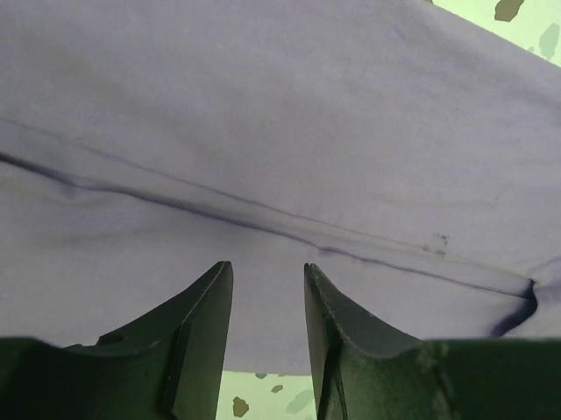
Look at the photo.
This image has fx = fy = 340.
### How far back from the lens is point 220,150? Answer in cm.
17.2

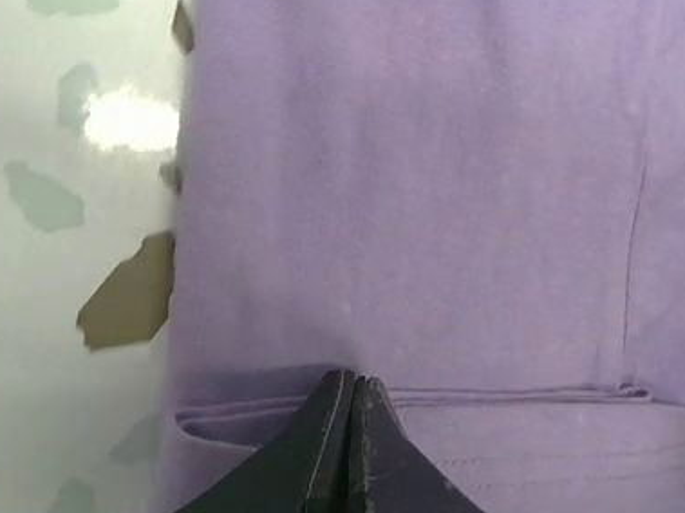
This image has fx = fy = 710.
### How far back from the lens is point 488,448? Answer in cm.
16.6

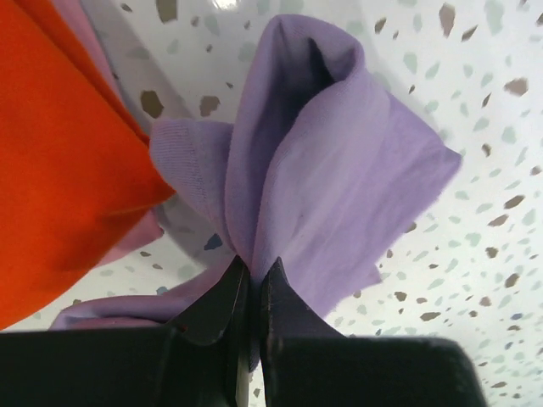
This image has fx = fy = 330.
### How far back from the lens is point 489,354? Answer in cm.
44.4

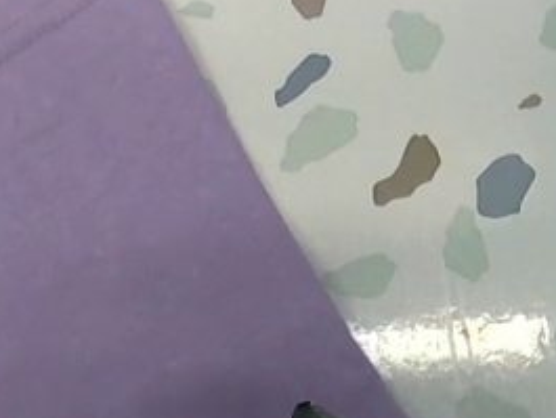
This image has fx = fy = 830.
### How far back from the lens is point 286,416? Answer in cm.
19.6

